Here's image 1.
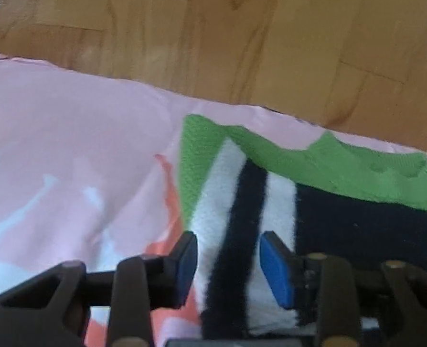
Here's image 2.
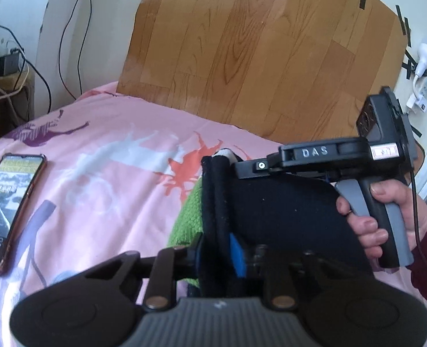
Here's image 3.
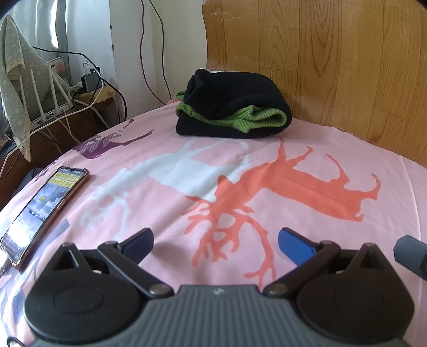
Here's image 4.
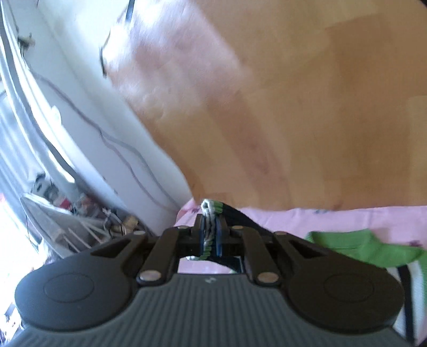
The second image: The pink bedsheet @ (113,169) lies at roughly 24.1 cm from the camera.
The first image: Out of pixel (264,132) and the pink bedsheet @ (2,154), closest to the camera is the pink bedsheet @ (2,154).
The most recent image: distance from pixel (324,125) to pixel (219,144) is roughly 24.5 cm
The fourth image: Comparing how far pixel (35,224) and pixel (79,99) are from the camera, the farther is pixel (79,99).
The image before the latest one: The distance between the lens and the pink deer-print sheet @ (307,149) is 26.2 cm.
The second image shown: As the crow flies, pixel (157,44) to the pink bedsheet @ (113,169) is 38.4 cm.
